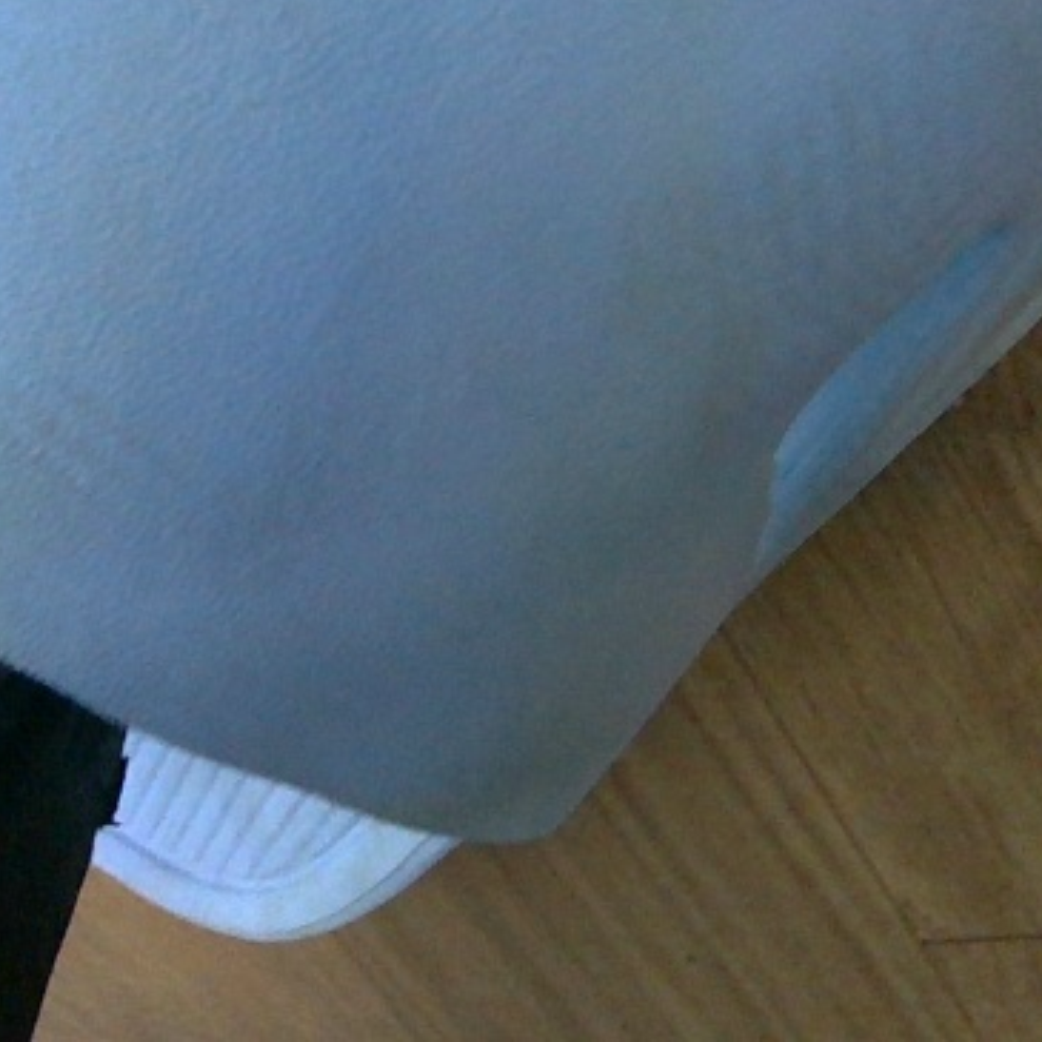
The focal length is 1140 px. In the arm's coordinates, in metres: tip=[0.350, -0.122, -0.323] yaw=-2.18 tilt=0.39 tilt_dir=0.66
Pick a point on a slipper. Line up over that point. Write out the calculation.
Slipper: at (432, 189)
Where the gripper would land: (587, 612)
Offset right in the picture ≈ -0.003 m
Offset up in the picture ≈ 0.044 m
Picture right, in the arm's axes = (cos(yaw), sin(yaw)) = (cos(-2.18), sin(-2.18)) = (-0.572, -0.820)
Picture up, in the arm's axes = (-sin(yaw), cos(yaw)) = (0.820, -0.572)
Move = offset right * picture right + offset up * picture up = -0.003 * (-0.572, -0.820) + 0.044 * (0.820, -0.572) = (0.038, -0.023) m
New position = tip + move = (0.350, -0.122) + (0.038, -0.023) = (0.388, -0.145) m
Length of the move = sqrt(0.038^2 + (-0.023)^2) = 0.044 m
Lined up before the move (within 0.02 m)? 0.044 >= 0.02, so no
